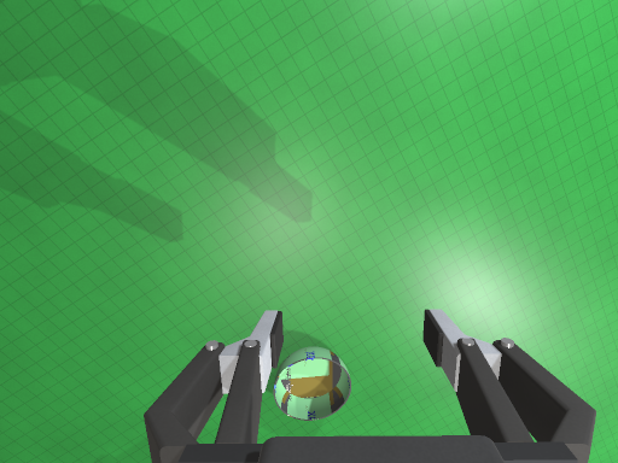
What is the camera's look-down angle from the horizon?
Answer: 72°.
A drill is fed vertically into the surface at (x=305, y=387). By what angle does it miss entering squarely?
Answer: 0°.
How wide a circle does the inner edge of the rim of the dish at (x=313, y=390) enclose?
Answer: 5.1 cm.
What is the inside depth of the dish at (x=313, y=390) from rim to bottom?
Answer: 1.6 cm.
